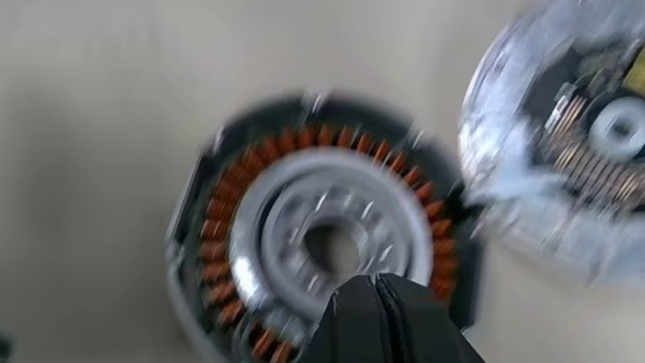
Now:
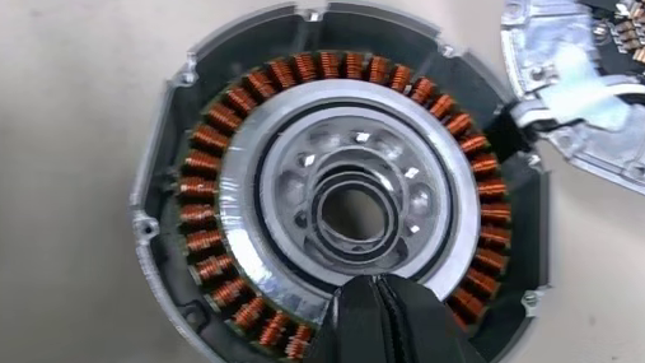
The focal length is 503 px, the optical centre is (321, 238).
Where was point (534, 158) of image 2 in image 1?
[480, 225]
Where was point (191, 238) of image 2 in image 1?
[205, 267]
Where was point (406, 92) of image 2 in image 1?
[386, 161]
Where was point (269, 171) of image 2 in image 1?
[272, 217]
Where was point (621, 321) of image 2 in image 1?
[547, 359]
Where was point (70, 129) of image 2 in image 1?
[116, 167]
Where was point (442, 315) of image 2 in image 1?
on the gripper
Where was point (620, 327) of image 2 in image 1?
out of view
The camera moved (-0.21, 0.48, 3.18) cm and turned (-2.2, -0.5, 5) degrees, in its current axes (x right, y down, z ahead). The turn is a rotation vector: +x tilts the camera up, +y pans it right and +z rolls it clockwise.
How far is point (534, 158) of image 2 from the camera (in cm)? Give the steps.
In image 1: (480, 225)
Lens distortion: small
Corrected for the turn = (480, 225) rotated by (2.2, 0.5, -5) degrees = (483, 192)
Disparity in x = 483 - 534 = -51 px
Pixels from centre = 483 - 321 = 162 px
Depth = (focal length * move right - pixels from centre * move ahead) / disparity = (503 * (-0.21) - 162 * 3.18) / (-51) = (-105.63 - 515.16) / (-51) = -620.79 / (-51) = 12.2 cm
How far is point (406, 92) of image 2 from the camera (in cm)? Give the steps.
In image 1: (386, 161)
Lens distortion: small
Corrected for the turn = (386, 161) rotated by (2.2, 0.5, -5) degrees = (383, 135)
Disparity in y = 135 - 92 = 43 px
Pixels from centre = 135 - 238 = -103 px
Depth = (focal length * move down - pixels from centre * move ahead) / disparity = (503 * 0.48 - (-103) * 3.18) / 43 = (241.44 - (-327.54)) / 43 = 568.98 / 43 = 13.2 cm
